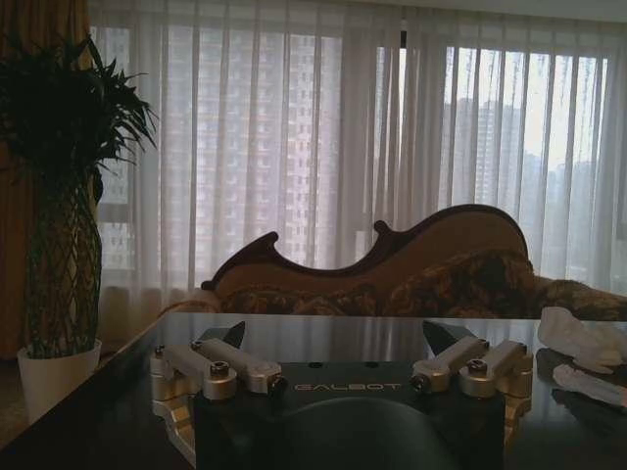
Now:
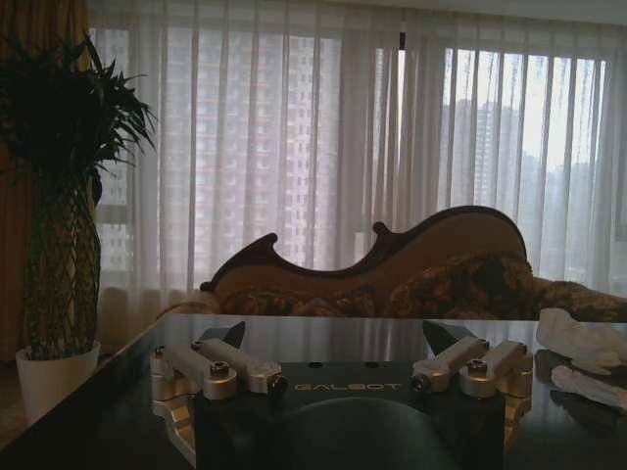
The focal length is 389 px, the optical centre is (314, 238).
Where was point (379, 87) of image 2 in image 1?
[380, 86]
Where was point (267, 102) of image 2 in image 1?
[268, 100]
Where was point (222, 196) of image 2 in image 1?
[223, 195]
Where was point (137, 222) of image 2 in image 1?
[138, 221]
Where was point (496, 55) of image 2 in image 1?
[497, 53]
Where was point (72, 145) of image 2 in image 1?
[73, 144]
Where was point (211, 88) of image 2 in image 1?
[211, 87]
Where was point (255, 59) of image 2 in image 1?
[256, 57]
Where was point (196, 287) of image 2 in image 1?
[197, 286]
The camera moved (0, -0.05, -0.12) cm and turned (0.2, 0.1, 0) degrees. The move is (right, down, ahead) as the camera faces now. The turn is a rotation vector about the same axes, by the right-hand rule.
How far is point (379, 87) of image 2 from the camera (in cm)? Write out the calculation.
Match in image 1: (380, 86)
Lens distortion: small
With the camera's turn undone = (380, 86) rotated by (-0.2, -0.1, 0) degrees = (379, 88)
Parallax in y = 88 − 87 = 1 px, too small to triangulate
Depth by eye ≈ 253.1 cm
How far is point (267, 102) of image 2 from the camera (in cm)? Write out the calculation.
Match in image 1: (268, 100)
Lens distortion: small
With the camera's turn undone = (268, 100) rotated by (-0.2, -0.1, 0) degrees = (267, 101)
Parallax in y = 101 − 102 = -1 px, too small to triangulate
Depth by eye ≈ 246.0 cm
